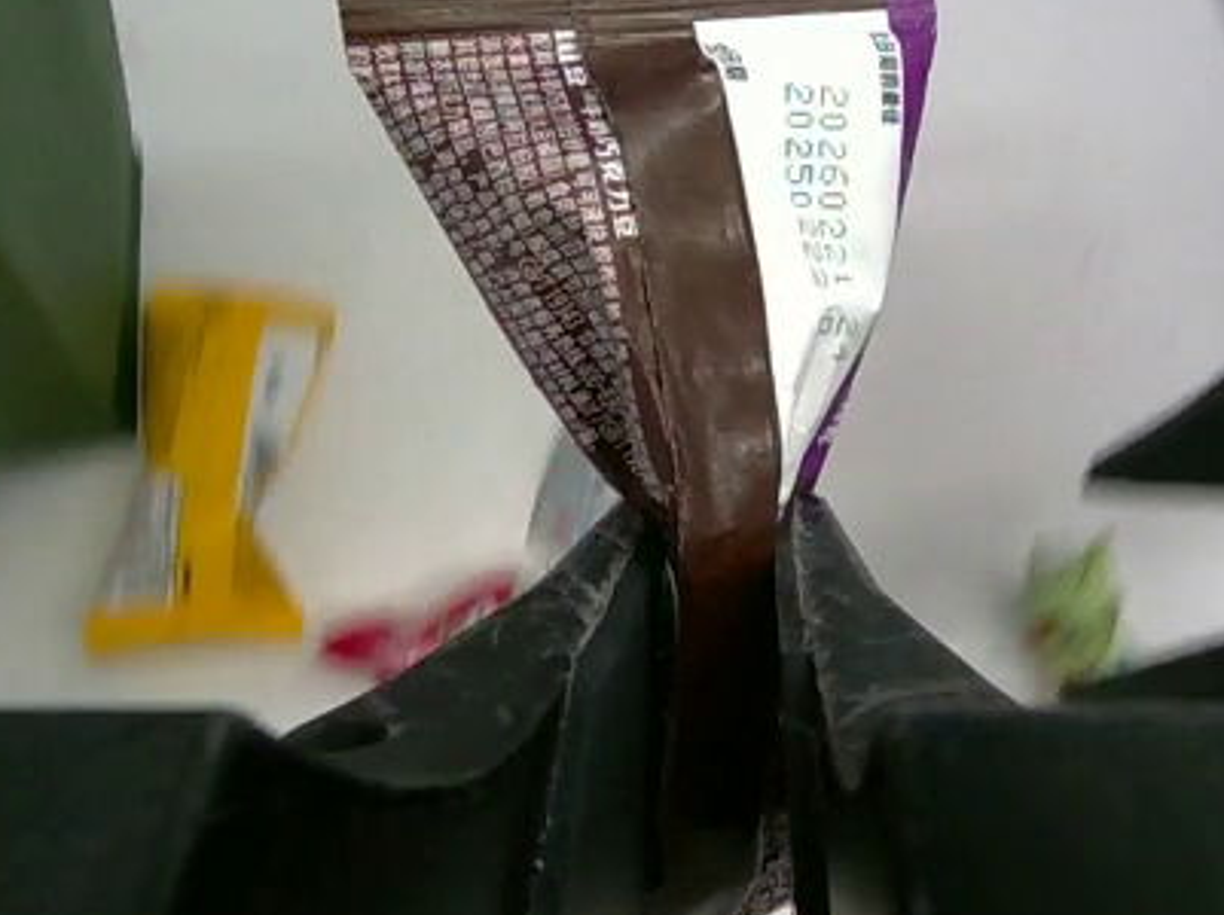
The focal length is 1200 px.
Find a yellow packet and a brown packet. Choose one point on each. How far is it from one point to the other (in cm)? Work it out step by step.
Yellow packet: pixel (230, 367), depth ≈ 40.9 cm
Brown packet: pixel (557, 83), depth ≈ 12.8 cm
Gap in the image plane ≈ 16.4 cm
Depth gap = 40.9 − 12.8 = 28.1 cm
Distance = √(gap in the image plane² + depth gap²) = √(16.4² + 28.1²) = 32.5 cm
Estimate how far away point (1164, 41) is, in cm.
68.0
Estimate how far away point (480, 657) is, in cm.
9.1
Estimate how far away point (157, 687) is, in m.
0.40
